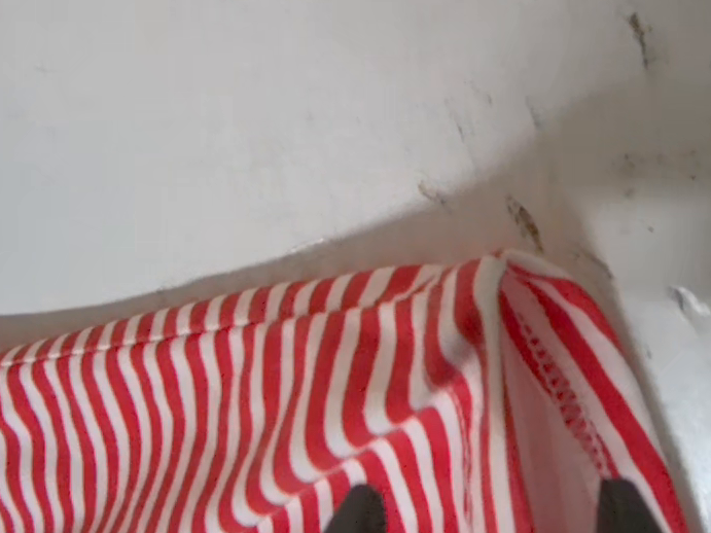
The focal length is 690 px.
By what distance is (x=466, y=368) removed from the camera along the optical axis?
0.126m

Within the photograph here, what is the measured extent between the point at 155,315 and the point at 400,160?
0.080 meters

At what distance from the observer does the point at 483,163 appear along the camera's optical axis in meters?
0.124

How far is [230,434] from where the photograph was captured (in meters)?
0.175

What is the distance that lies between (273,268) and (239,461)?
44 mm

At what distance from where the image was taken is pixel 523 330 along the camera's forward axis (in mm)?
121

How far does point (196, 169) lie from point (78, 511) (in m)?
0.104

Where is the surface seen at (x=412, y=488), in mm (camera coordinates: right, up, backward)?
(13, -39, -143)

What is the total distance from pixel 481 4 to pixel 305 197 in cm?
5.5

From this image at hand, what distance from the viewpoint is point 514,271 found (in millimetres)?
123

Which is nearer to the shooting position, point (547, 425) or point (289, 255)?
point (547, 425)

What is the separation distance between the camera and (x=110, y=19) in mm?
165

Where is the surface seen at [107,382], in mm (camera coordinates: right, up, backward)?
(-59, -24, -194)

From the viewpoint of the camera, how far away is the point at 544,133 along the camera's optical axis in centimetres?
11.5

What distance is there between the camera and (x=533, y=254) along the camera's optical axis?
124 millimetres

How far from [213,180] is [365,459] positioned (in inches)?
2.56

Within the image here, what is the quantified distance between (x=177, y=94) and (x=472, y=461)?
0.097m

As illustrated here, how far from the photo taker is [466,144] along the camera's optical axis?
0.125 m

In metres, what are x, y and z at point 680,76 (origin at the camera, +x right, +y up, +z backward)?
(0.052, 0.028, -0.100)
